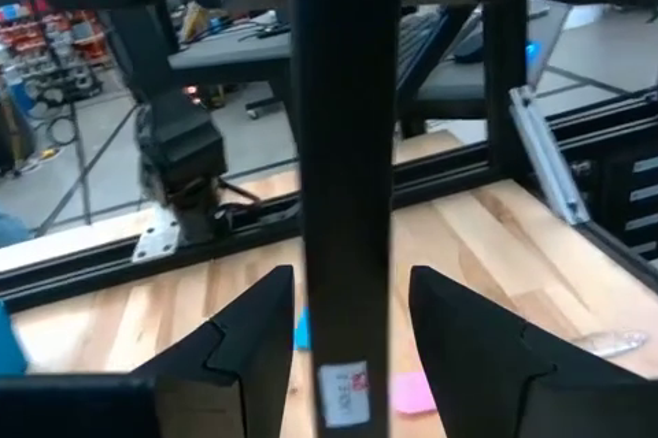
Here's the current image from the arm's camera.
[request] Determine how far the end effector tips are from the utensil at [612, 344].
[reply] 11.2 inches
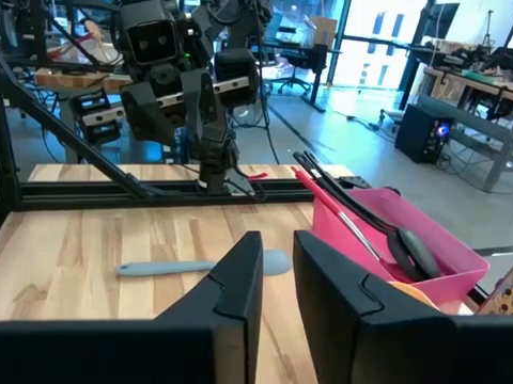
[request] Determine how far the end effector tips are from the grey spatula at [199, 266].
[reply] 17.6 inches
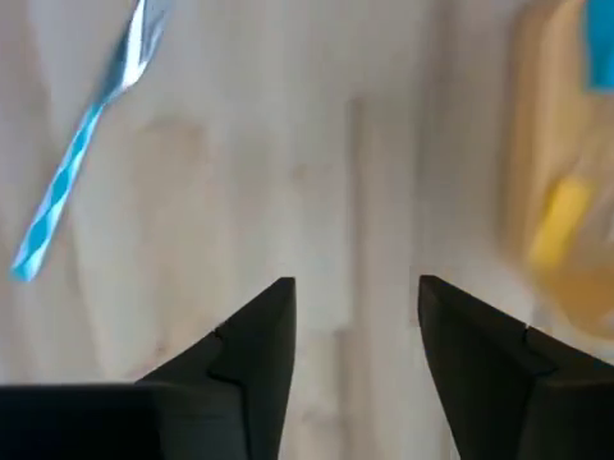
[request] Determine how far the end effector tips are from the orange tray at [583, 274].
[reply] 8.7 inches
